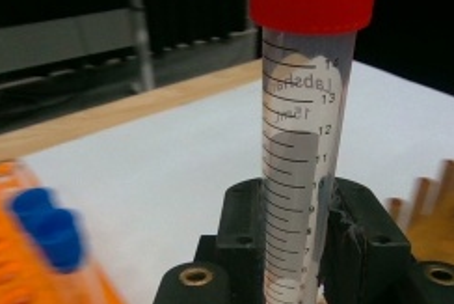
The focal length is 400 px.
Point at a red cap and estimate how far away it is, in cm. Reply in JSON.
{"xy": [302, 4], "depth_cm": 5.7}
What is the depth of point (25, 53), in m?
1.489
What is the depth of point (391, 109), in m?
0.480
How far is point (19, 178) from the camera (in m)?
0.270
